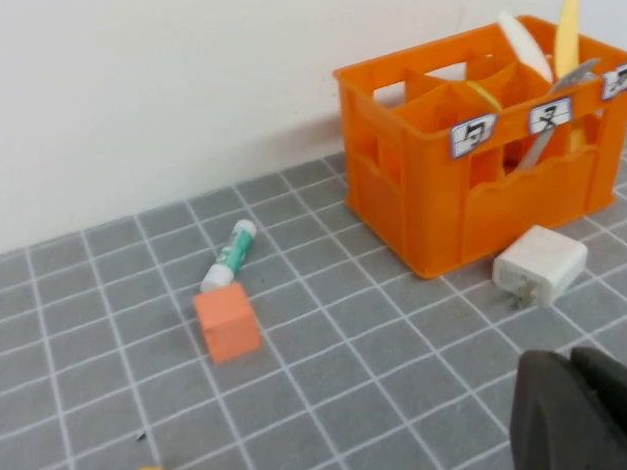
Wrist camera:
distance from camera to the surface at (19, 451)	15in.
distance from camera to the surface at (270, 206)	22in.
distance from camera to the surface at (26, 1)	18in.
distance from camera to the surface at (139, 117)	21in.
distance from camera to the surface at (51, 178)	21in.
distance from camera to the surface at (561, 182)	19in.
the surface at (563, 371) depth estimate	4in.
estimated 3D distance, the surface at (561, 182) to the surface at (51, 178)	16in.
